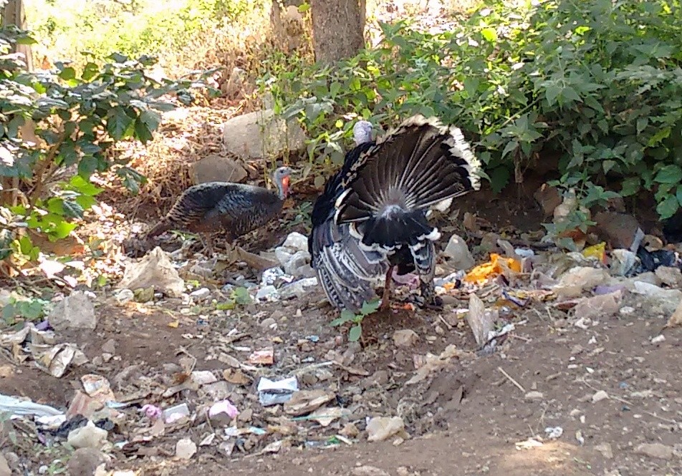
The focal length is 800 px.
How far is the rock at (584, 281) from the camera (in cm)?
470.7
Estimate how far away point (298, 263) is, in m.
6.141
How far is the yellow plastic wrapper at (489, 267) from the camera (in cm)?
541.8
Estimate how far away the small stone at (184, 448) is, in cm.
351.0
